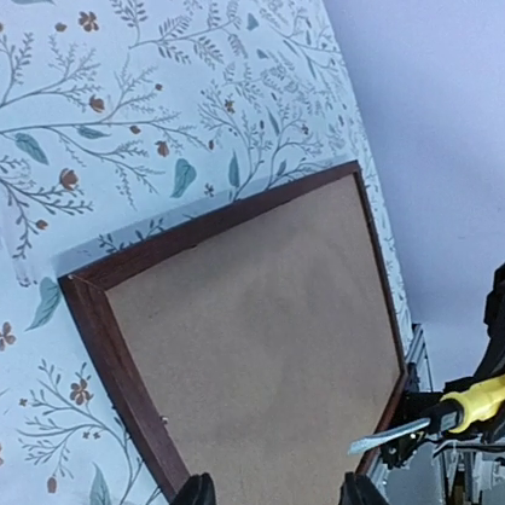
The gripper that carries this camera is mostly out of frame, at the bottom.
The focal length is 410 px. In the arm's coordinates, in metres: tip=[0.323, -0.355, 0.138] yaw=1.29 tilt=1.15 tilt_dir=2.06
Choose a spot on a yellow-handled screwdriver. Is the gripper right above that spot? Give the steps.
Yellow-handled screwdriver: at (479, 404)
Spot straight below the gripper: (38, 431)
Gap right in the image ≈ 0.120 m
Gap up in the image ≈ 0.014 m
Image right, in the arm's axes = (cos(yaw), sin(yaw)) = (cos(1.29), sin(1.29)) = (0.277, 0.961)
Image up, in the arm's axes = (-sin(yaw), cos(yaw)) = (-0.961, 0.277)
Move = gap right · image right + gap up · image up = 0.120 · (0.277, 0.961) + 0.014 · (-0.961, 0.277) = (0.020, 0.119) m
Target = tip + move = (0.323, -0.355) + (0.020, 0.119) = (0.343, -0.236) m
Length of the move = √(0.020² + 0.119²) = 0.121 m
Lined up (within 0.02 m)? 0.121 ≥ 0.02, so no
